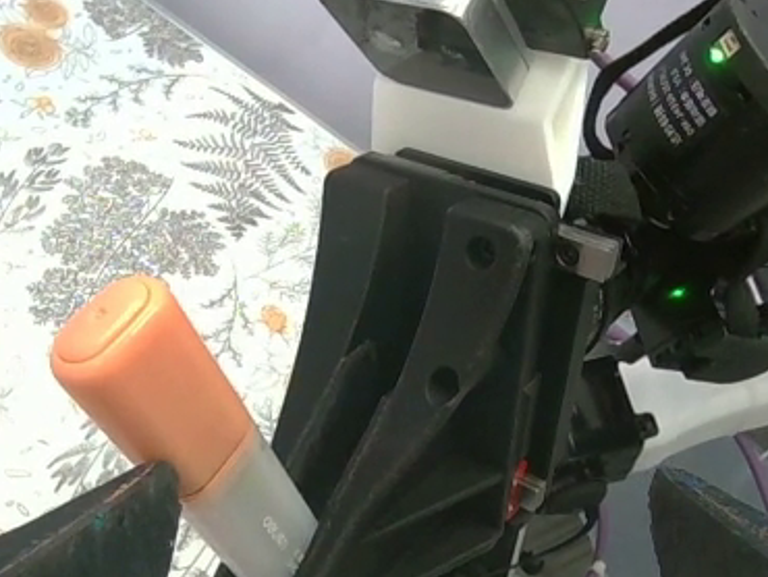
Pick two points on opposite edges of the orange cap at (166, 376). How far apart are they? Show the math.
Actual size ≈ 2.2 cm
Edge pixels: (104, 433), (202, 343)
Apparent size = √((202 − 104)² + (433 − 343)²) = 133 px
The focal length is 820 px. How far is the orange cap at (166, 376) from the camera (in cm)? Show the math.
Distance from the camera = focal length × actual size / apparent size = 820 × 2.2 / 133 = 13.6 cm
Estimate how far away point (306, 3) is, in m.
0.634
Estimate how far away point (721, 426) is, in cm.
45.1
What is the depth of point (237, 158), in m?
0.594
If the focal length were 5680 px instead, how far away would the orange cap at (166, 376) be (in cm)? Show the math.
Distance from the camera = focal length × actual size / apparent size = 5680 × 2.2 / 133 = 94.0 cm
